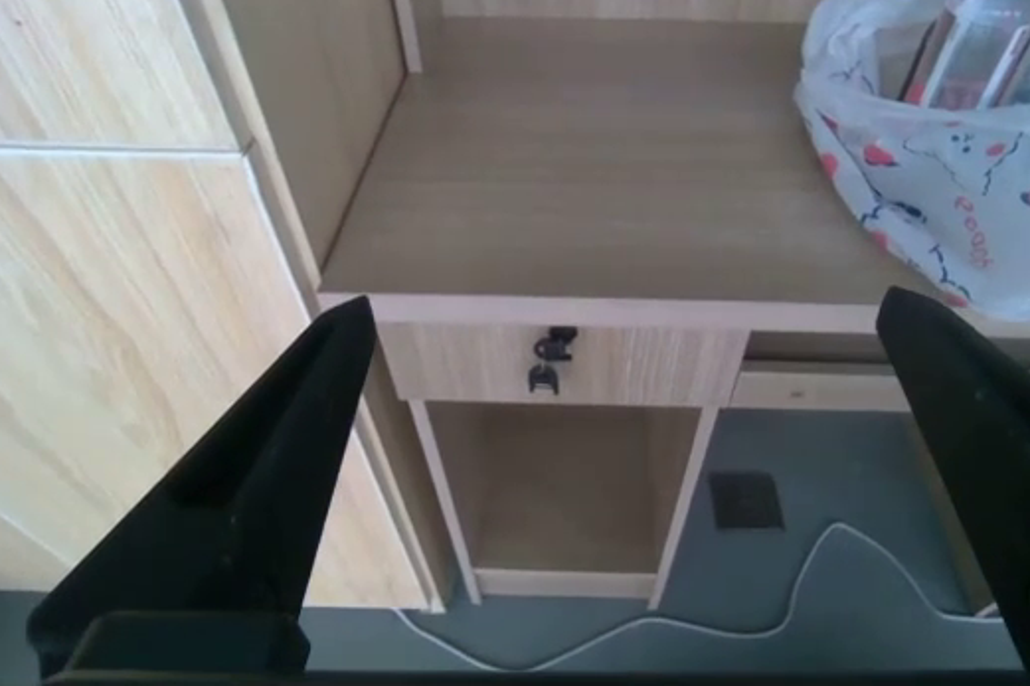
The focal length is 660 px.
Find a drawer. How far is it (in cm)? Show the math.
Location: (455, 362)
Opposite edges: (387, 361), (737, 368)
Size in the image = sqrt((737 - 387)^2 + (368 - 361)^2) = 350 px
Physical size: about 28.4 cm
Depth = focal length * physical size / size in the image = 660 * 28.4 / 350 = 53.6 cm
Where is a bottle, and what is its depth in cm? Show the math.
Location: (973, 44)
Opposite edges: (935, 23), (1014, 58)
Size in the image = sqrt((1014 - 935)^2 + (58 - 23)^2) = 86 px
Physical size: about 5.7 cm
Depth = focal length * physical size / size in the image = 660 * 5.7 / 86 = 43.7 cm
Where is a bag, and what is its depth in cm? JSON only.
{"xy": [1009, 194], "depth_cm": 41.1}
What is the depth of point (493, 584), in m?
0.948
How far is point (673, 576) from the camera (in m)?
1.015
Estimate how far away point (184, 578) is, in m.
0.073
